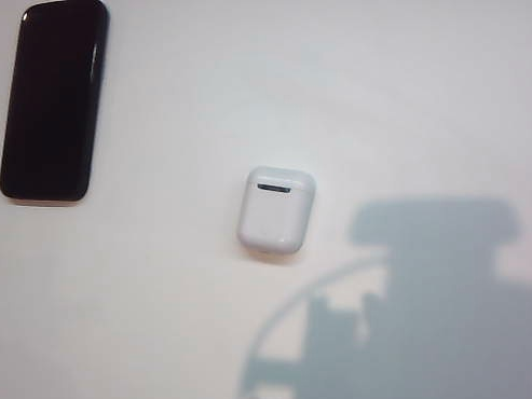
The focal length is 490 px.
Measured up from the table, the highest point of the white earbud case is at 0.8 inches.
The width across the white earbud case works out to 1.7 inches.
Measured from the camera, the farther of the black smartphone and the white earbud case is the black smartphone.
